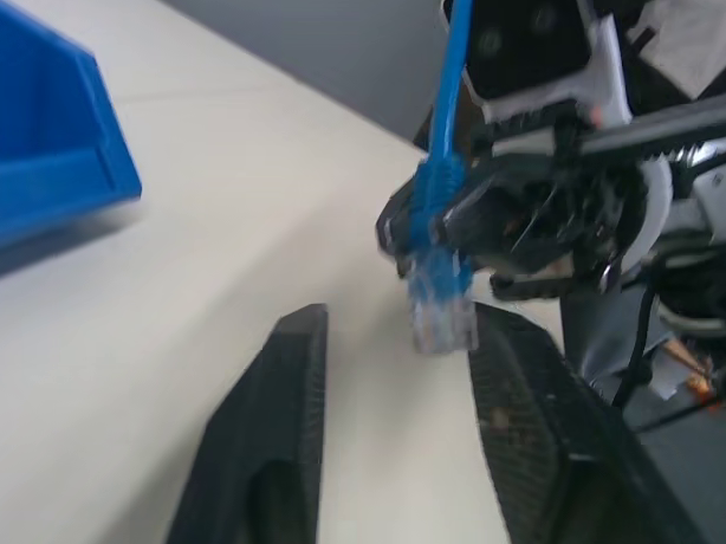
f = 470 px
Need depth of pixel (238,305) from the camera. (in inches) Estimated at 8.9 in.
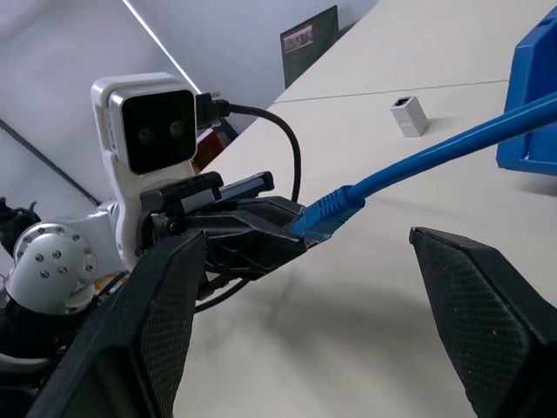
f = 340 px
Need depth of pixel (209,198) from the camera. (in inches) Estimated at 7.0 in.
